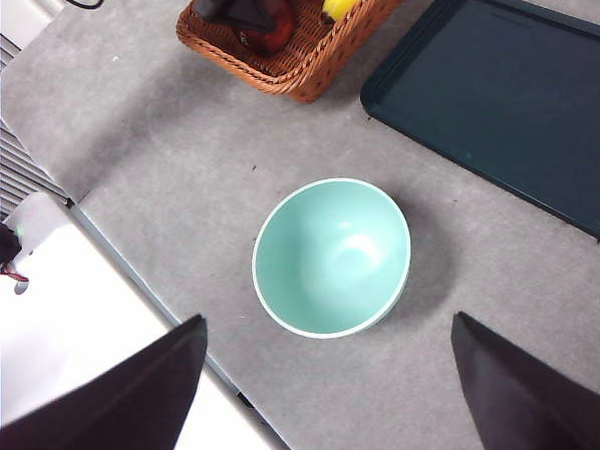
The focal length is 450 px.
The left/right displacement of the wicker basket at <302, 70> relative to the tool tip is one inch to the left.
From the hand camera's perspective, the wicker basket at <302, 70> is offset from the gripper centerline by two inches up.
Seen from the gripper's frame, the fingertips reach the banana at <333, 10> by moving zero inches to the right, four inches up and fourteen inches forward.
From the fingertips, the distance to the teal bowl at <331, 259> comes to ten inches.
